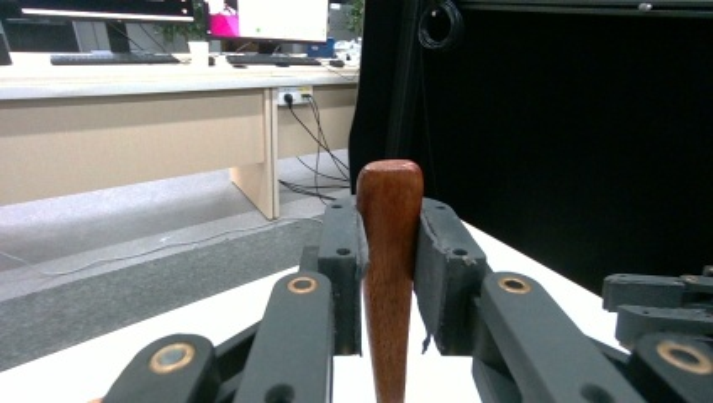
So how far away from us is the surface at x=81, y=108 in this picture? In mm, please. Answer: 1223
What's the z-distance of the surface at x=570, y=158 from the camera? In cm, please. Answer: 114
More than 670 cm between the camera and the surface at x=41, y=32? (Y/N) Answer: N.
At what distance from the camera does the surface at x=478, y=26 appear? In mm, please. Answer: 1262
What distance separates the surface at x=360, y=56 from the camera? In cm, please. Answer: 143
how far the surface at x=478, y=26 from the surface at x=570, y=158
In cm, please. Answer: 55
